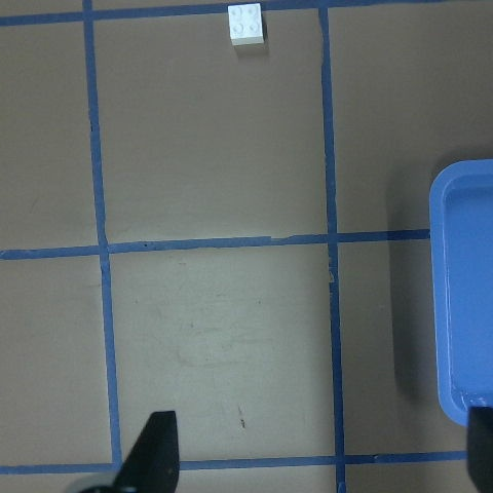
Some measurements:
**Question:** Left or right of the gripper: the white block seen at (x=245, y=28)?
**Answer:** left

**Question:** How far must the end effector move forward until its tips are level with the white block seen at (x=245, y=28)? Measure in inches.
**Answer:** 13.4in

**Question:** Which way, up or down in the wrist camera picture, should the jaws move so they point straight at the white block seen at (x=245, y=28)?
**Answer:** up

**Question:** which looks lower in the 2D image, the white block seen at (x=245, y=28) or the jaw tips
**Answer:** the jaw tips

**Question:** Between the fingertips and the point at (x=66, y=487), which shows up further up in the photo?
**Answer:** the fingertips

